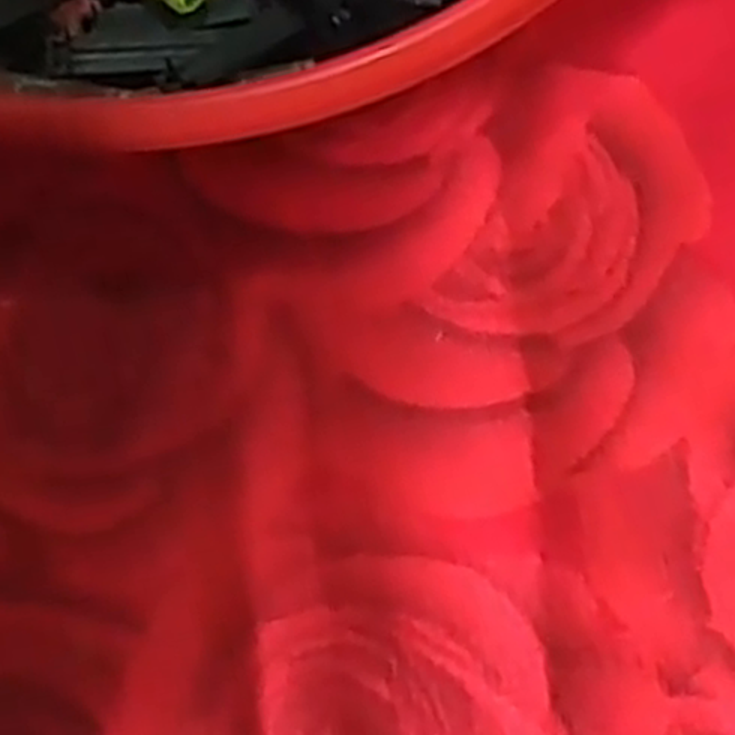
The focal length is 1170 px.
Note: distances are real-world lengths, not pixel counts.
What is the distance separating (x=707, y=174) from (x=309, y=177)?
0.283 feet

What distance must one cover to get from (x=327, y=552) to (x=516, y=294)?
0.216 ft

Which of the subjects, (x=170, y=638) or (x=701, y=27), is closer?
(x=170, y=638)

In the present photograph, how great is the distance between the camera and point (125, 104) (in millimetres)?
253

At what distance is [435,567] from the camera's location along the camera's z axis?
219mm

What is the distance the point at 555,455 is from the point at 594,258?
0.04 meters

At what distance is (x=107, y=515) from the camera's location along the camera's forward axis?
8.87 inches

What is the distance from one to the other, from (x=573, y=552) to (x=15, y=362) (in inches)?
4.64

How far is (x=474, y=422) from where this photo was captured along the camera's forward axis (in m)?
0.23

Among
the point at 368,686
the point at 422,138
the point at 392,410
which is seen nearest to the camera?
the point at 368,686

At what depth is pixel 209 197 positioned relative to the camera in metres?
0.26

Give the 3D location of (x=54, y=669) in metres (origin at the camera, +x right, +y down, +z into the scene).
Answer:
(-0.056, 0.055, 0.212)

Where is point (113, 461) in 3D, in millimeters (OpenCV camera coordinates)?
(-50, 18, 230)

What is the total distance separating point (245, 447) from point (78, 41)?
0.348 feet

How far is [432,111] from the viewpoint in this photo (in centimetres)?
26.4

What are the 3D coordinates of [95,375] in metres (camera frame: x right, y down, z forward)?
(-0.055, 0.002, 0.239)

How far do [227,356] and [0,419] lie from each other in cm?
4.6

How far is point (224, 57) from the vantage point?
261mm

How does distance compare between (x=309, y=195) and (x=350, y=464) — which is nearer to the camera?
(x=350, y=464)

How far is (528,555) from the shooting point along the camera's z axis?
21.8 centimetres

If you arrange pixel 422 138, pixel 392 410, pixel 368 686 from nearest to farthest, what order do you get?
pixel 368 686, pixel 392 410, pixel 422 138

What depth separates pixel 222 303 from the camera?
245 mm

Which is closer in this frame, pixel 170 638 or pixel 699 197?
pixel 170 638
